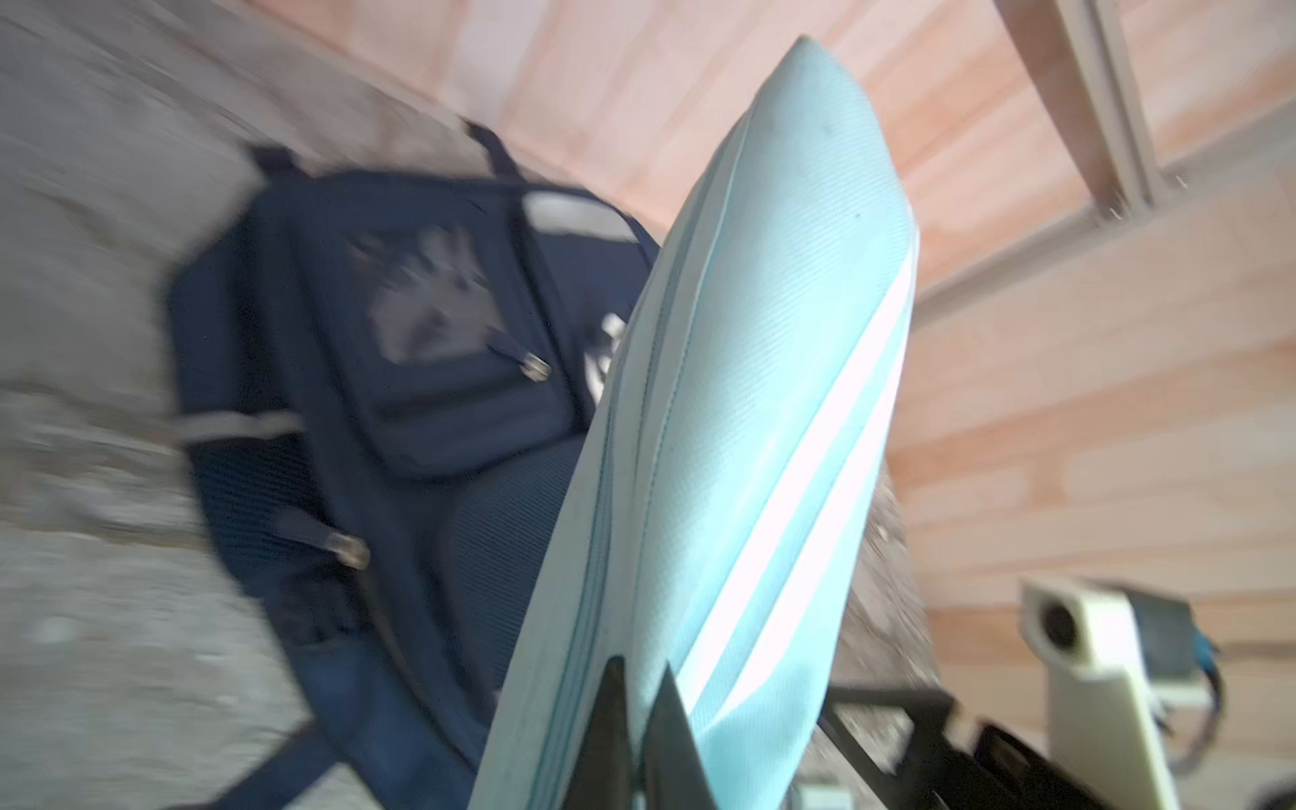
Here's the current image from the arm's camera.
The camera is 320 millimetres above the floor.
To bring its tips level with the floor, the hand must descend 233 millimetres.
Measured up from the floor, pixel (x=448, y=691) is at 67 millimetres.
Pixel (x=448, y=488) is 71 millimetres above the floor.
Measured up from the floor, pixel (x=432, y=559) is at 72 millimetres.
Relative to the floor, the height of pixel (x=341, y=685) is 31 millimetres.
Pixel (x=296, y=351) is 49 millimetres above the floor.
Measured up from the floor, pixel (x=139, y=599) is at 0 millimetres.
